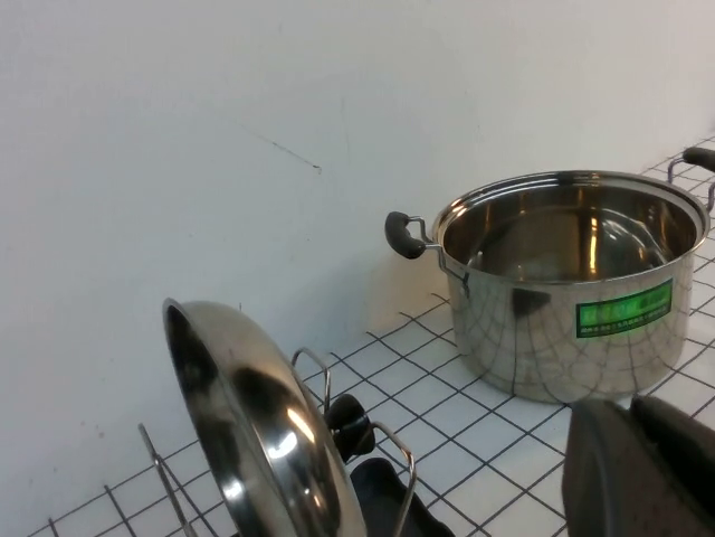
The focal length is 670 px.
What's the range from the camera to the spot at pixel (495, 142)? Use cm.
Answer: About 68.0 centimetres.
Range to the spot at pixel (591, 55)? Use cm.
Answer: About 71.1 centimetres.
Between the spot at pixel (337, 511) and the spot at pixel (588, 391), which is at greater depth?
Answer: The spot at pixel (588, 391).
Calculate the distance from the spot at pixel (495, 142) to the spot at pixel (184, 220). Use cm.
Answer: About 32.9 centimetres.
For this image, determine the depth of the spot at pixel (184, 220). Use cm.
Answer: About 51.9 centimetres.
Find the depth of the spot at pixel (482, 326). Use cm.
Answer: About 56.5 centimetres.
What depth does the camera see the spot at pixel (446, 445) at? Use cm.
Answer: About 55.3 centimetres.
